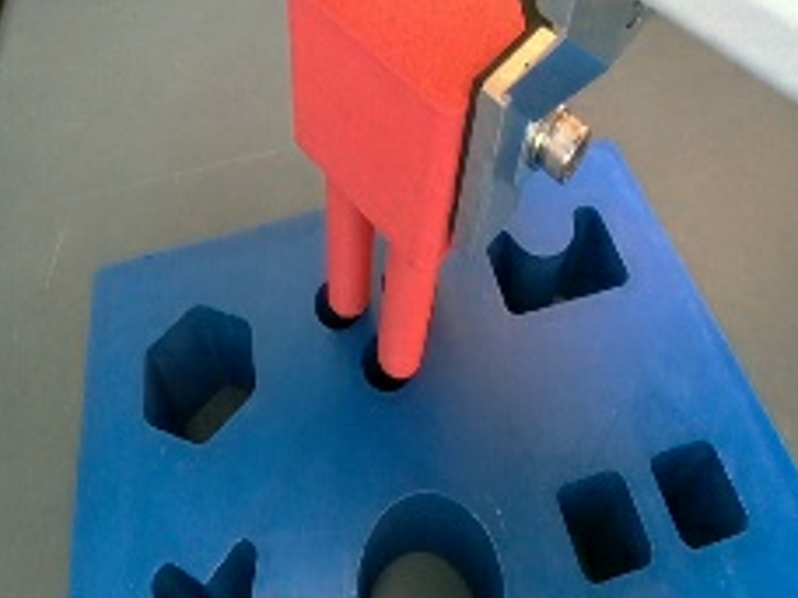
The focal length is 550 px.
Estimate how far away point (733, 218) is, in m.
0.29
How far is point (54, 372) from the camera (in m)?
0.26
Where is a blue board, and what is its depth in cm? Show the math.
Location: (579, 431)
Edges: (85, 419), (768, 419)
Size in pixels = 768 - 85 = 683 px
Actual size: about 23.4 cm
Distance from the camera = focal length * actual size / size in pixels = 550 * 23.4 / 683 = 18.8 cm
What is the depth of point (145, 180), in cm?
31.6
